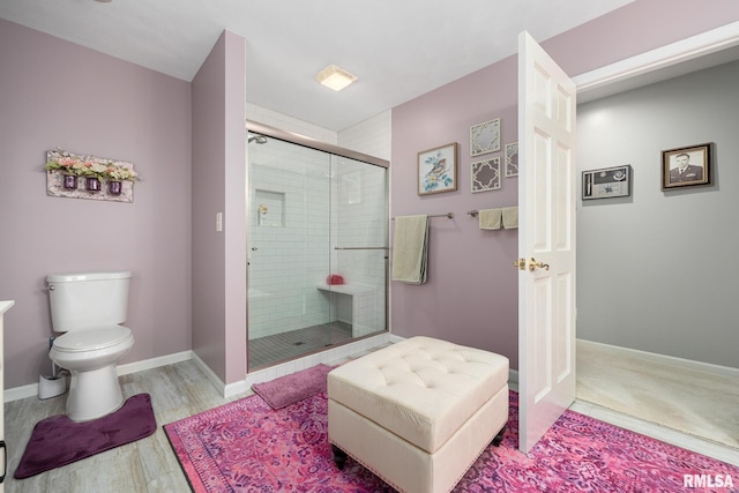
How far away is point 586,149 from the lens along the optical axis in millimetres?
3027

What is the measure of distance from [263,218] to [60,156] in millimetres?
1428

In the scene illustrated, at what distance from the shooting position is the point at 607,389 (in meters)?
2.16

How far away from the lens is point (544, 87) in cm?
166

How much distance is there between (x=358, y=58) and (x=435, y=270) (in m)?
1.91

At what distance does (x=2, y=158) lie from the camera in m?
1.99

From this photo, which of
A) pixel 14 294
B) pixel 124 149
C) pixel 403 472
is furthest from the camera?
pixel 124 149

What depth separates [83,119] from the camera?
2.26 m

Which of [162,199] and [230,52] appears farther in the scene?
[162,199]

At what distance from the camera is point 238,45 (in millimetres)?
2148

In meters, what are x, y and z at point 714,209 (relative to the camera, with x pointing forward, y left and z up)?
(2.39, -2.70, 0.29)

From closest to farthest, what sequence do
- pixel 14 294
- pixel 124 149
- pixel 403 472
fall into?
pixel 403 472 → pixel 14 294 → pixel 124 149

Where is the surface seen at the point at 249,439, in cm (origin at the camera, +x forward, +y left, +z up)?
(163, 64, -104)

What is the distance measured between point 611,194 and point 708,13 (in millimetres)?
1562

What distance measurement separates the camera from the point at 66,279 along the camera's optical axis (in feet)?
6.61

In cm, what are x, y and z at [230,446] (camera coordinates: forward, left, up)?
(157, 72, -103)

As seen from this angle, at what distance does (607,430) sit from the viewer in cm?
170

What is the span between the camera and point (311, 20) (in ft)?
6.57

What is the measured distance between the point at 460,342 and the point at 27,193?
3.39 metres

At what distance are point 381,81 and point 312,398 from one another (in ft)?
8.74

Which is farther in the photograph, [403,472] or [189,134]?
[189,134]

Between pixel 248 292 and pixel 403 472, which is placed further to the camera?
pixel 248 292

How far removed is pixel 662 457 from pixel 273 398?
2.14 meters
